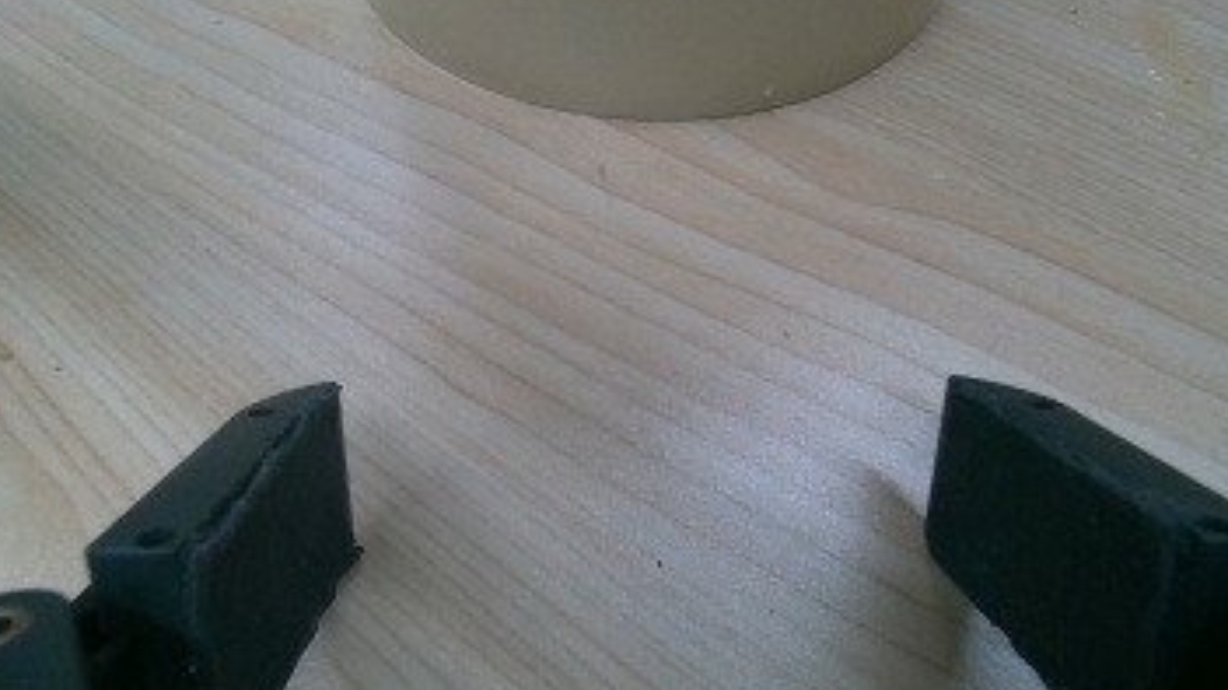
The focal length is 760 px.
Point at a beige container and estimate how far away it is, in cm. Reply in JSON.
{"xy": [652, 33], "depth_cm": 12.6}
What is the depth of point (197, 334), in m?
0.12
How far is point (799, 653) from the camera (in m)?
0.10
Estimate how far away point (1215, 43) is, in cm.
15.1
